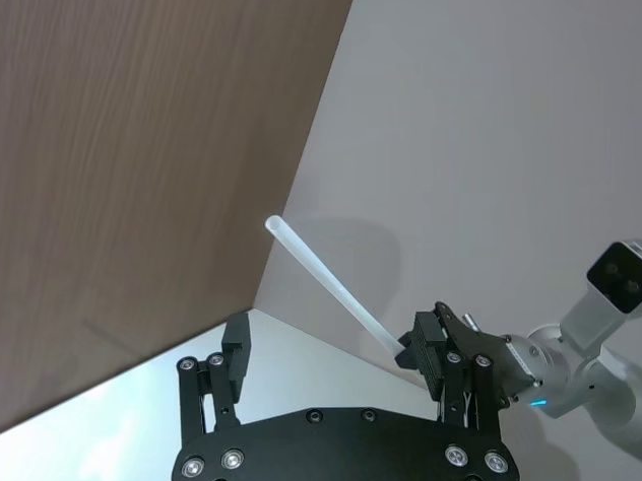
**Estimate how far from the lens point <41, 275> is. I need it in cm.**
The depth is 35.4 centimetres.

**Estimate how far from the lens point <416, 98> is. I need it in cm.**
The depth is 69.1 centimetres.

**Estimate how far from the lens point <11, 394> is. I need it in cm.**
The depth is 36.6 centimetres.

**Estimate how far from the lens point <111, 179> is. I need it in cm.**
The depth is 38.9 centimetres.

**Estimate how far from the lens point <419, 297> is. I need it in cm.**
The depth is 74.2 centimetres.

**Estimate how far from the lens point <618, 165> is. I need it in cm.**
The depth is 59.5 centimetres.

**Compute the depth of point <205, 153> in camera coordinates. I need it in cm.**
51.4 centimetres, roughly.

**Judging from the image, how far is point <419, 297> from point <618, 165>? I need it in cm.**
I'd say 37.1 centimetres.

